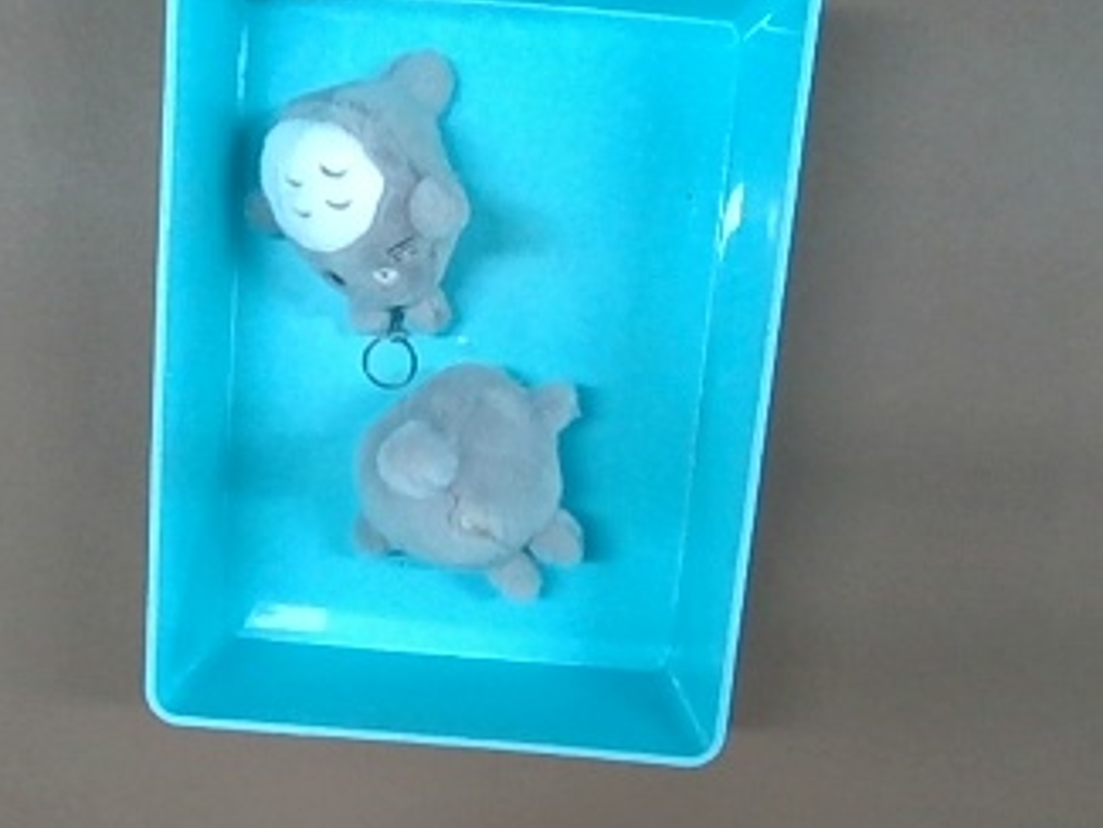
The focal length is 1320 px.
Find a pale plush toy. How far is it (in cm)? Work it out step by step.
Location: (456, 469)
Endpoints: (470, 364), (470, 568)
Size in pixels = 568 - 364 = 204 px
Real size ~ 8.8 cm
Depth = focal length * real size / size in pixels = 1320 * 8.8 / 204 = 56.9 cm
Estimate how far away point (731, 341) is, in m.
0.570
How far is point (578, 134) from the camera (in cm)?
59.3
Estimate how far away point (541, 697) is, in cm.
60.3
